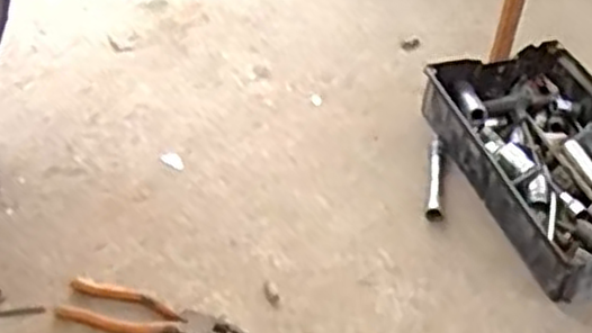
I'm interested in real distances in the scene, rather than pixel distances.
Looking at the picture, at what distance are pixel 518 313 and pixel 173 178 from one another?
0.411 metres

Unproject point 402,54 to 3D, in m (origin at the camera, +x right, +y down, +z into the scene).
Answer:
(0.149, -0.157, 1.168)

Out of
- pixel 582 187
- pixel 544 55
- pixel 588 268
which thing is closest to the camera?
pixel 588 268

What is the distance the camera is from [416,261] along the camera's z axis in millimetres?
922

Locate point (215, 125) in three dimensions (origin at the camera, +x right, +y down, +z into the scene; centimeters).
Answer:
(-9.8, -5.1, 104.5)

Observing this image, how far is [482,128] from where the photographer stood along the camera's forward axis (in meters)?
1.028

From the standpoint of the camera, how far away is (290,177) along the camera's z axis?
3.264 ft

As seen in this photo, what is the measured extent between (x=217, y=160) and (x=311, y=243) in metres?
0.162

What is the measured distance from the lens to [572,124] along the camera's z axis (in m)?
1.048

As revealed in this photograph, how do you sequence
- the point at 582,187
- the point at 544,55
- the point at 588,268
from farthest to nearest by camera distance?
the point at 544,55 → the point at 582,187 → the point at 588,268

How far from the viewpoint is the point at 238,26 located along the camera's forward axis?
1.181 meters

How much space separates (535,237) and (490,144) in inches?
6.07

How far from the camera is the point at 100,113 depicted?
3.483 feet

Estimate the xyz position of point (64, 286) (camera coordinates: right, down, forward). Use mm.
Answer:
(-230, 119, 871)

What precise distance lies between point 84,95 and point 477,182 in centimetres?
49.9

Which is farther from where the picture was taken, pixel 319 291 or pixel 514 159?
pixel 514 159

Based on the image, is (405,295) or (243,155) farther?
(243,155)

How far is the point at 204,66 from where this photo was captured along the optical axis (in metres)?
1.123

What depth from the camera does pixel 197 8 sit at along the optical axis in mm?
1210

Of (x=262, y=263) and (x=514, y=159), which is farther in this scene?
(x=514, y=159)

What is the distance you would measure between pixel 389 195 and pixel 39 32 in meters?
0.523

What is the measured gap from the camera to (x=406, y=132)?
1061 mm

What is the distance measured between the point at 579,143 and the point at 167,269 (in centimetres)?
50.9
